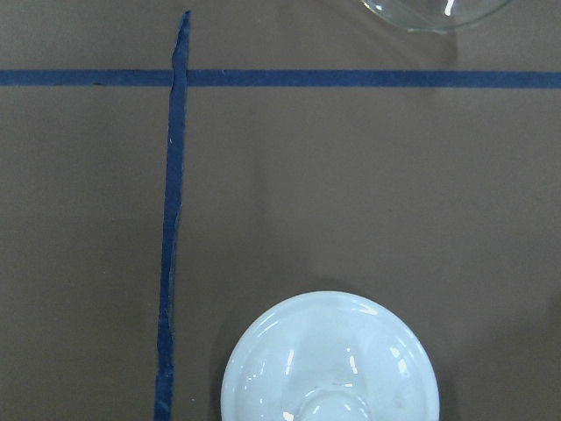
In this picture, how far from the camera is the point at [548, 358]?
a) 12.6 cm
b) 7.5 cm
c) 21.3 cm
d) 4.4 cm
c
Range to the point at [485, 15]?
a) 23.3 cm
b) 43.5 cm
a
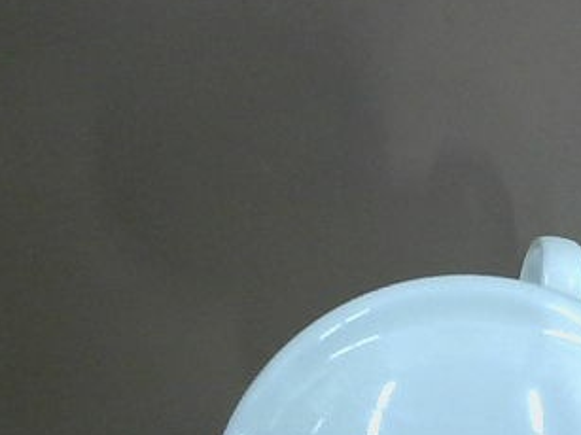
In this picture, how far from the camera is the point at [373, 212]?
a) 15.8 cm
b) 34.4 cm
b
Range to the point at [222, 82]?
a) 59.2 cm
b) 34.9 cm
b
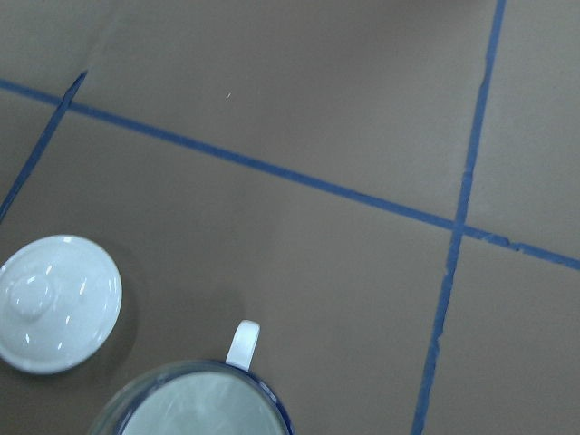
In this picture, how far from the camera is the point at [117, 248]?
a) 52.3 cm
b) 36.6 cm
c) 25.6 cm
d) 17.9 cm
b
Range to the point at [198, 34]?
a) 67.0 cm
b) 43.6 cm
b
